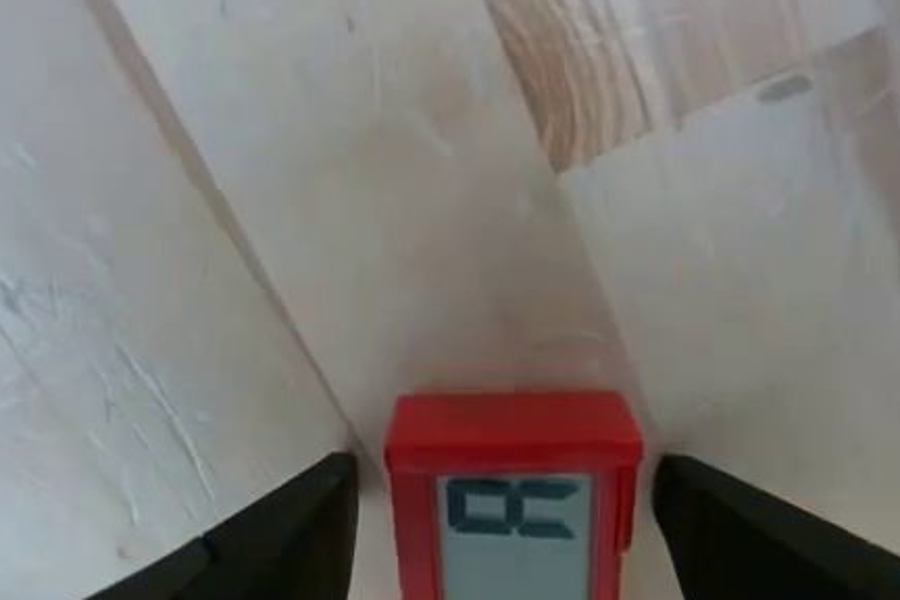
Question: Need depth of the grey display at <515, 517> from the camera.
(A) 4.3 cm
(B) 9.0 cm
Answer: B

